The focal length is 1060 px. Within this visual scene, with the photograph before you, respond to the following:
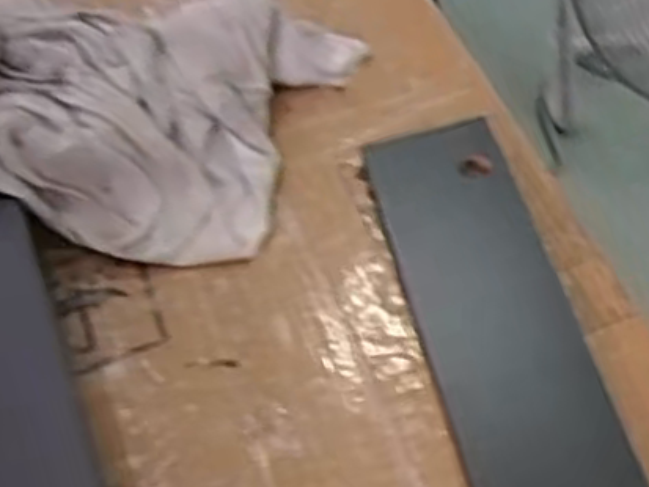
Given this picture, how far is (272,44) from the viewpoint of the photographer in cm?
51.8

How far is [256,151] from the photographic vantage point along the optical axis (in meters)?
0.498

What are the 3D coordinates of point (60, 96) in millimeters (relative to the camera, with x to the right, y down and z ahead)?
(-114, -63, 469)

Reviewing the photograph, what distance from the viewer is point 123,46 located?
482 millimetres

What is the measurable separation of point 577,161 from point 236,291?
1.133m

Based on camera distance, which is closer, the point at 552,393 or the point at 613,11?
the point at 552,393

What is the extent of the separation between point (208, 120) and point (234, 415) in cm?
14.7

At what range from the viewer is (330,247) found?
463 mm

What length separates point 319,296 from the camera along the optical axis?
45.1 cm

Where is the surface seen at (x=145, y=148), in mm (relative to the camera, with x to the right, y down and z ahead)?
(-78, -42, 473)

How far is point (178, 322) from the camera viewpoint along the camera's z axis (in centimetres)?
45.7

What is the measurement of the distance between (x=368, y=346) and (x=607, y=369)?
0.317ft

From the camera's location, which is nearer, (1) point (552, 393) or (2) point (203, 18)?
(2) point (203, 18)

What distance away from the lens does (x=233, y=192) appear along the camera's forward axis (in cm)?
49.4

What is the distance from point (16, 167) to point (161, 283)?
7.8 centimetres

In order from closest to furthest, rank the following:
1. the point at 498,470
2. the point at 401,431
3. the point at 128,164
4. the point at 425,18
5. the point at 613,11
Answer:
1. the point at 401,431
2. the point at 128,164
3. the point at 425,18
4. the point at 498,470
5. the point at 613,11

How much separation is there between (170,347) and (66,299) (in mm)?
55

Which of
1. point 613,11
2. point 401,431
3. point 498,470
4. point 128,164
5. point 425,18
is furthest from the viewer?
point 613,11

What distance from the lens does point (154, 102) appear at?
1.588ft

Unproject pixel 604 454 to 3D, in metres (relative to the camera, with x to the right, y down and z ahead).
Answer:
(0.197, 0.149, 0.738)

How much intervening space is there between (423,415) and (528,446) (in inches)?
13.53

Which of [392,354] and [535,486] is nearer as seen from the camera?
[392,354]

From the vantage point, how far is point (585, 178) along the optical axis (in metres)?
1.508
